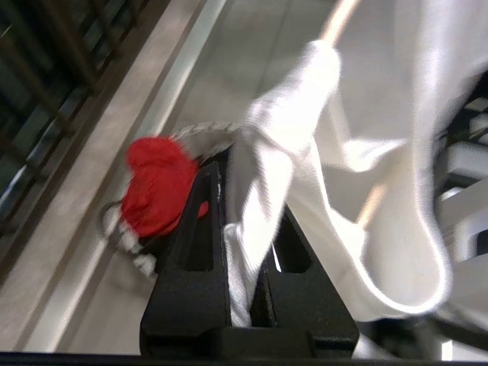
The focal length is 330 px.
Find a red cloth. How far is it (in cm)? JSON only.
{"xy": [164, 171], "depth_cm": 65.3}
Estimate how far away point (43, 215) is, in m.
0.743
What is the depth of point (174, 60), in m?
0.980
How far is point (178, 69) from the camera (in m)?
1.048
